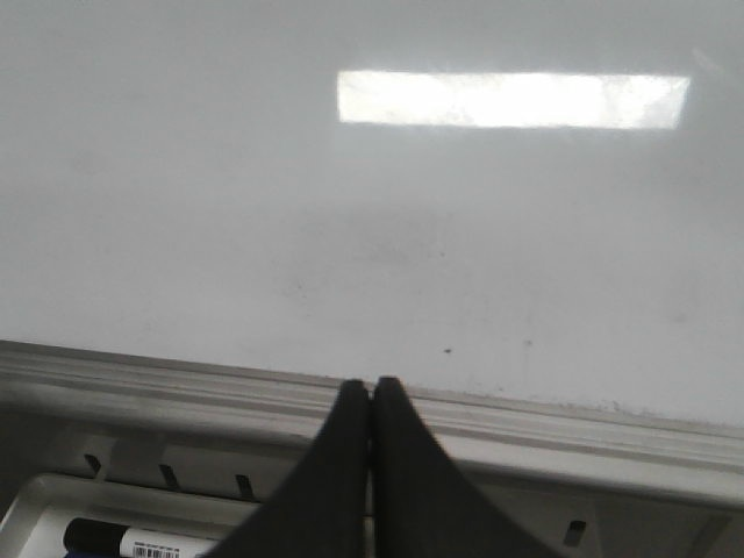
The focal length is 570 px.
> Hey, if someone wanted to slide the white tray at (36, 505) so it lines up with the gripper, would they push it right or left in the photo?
Right.
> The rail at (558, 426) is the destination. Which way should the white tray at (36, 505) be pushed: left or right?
Right.
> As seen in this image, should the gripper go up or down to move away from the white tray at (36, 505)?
Up.
